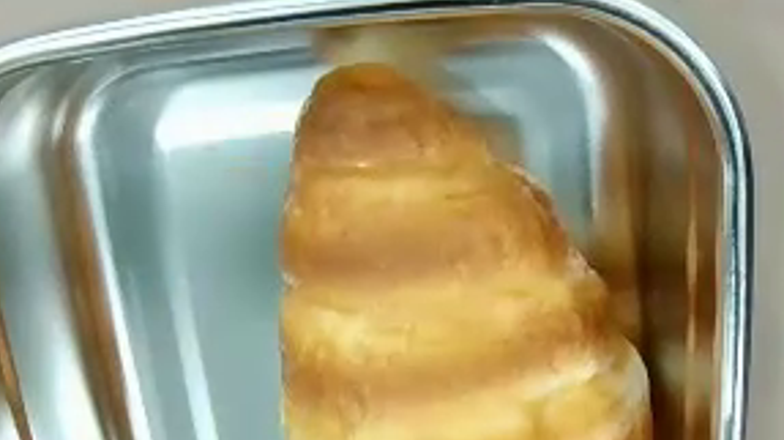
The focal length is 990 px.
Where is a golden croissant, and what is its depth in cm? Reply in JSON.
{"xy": [454, 419], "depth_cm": 16.2}
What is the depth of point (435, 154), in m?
0.162
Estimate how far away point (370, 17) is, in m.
0.131
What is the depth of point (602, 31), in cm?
16.9
